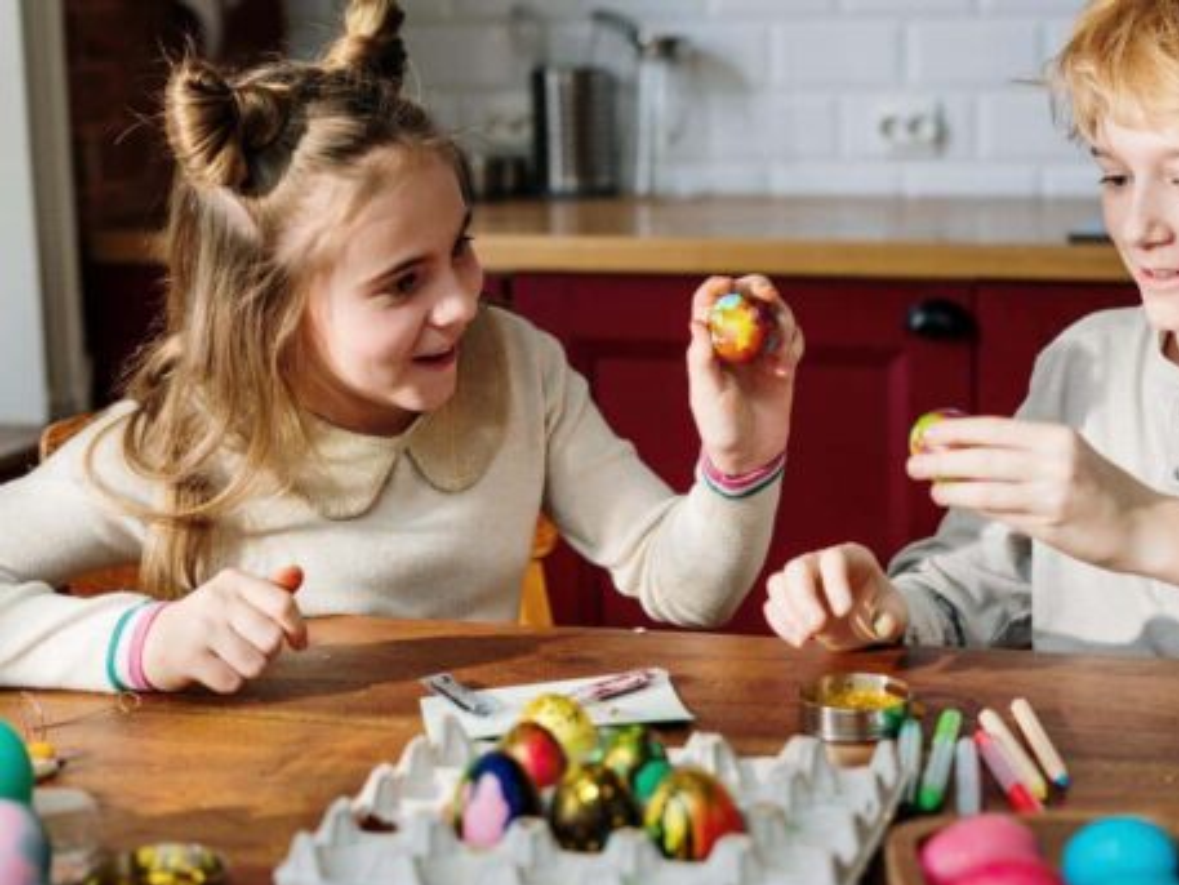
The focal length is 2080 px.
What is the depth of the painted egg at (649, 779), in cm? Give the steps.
Opposite edges: (666, 757), (634, 799)
True size parallel to the image plane ≈ 3.0 cm
Size in the image = √((666 - 634)² + (799 - 757)²) = 53 px
Distance = focal length × true size / size in the image = 2080 × 3.0 / 53 = 117.7 cm
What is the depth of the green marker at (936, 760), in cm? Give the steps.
Opposite edges: (955, 708), (925, 813)
True size parallel to the image plane ≈ 7.0 cm
Size in the image = √((955 - 925)² + (813 - 708)²) = 109 px
Distance = focal length × true size / size in the image = 2080 × 7.0 / 109 = 133.6 cm
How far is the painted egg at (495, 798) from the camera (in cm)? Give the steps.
Opposite edges: (455, 829), (527, 775)
True size parallel to the image plane ≈ 5.0 cm
Size in the image = √((527 - 455)² + (829 - 775)²) = 90 px
Distance = focal length × true size / size in the image = 2080 × 5.0 / 90 = 115.6 cm
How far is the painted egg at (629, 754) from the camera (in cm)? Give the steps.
Opposite edges: (606, 767), (652, 731)
True size parallel to the image plane ≈ 3.5 cm
Size in the image = √((652 - 606)² + (767 - 731)²) = 58 px
Distance = focal length × true size / size in the image = 2080 × 3.5 / 58 = 125.5 cm
